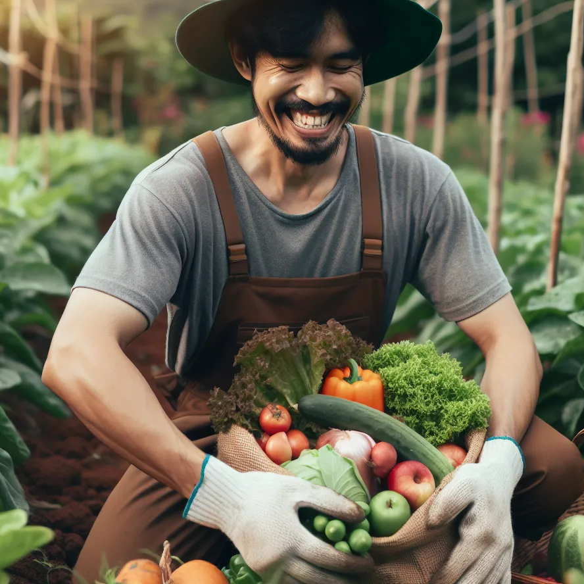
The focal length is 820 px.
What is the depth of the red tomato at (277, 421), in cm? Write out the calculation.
Edge pixels: (259, 419), (291, 419)
Real size: about 9.2 cm
Apparent size = 291 - 259 = 32 px
Depth = focal length * real size / apparent size = 820 * 9.2 / 32 = 235.7 cm
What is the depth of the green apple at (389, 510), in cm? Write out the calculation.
Edge pixels: (388, 489), (387, 536)
Real size: about 11.9 cm
Apparent size = sqrt((388 - 387)^2 + (536 - 489)^2) = 47 px
Depth = focal length * real size / apparent size = 820 * 11.9 / 47 = 207.6 cm
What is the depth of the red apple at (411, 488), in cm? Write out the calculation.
Edge pixels: (393, 467), (430, 496)
Real size: about 12.5 cm
Apparent size = sqrt((430 - 393)^2 + (496 - 467)^2) = 47 px
Depth = focal length * real size / apparent size = 820 * 12.5 / 47 = 218.1 cm
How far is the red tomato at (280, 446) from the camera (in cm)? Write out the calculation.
Edge pixels: (279, 432), (279, 464)
Real size: about 9.1 cm
Apparent size = 464 - 432 = 32 px
Depth = focal length * real size / apparent size = 820 * 9.1 / 32 = 233.2 cm
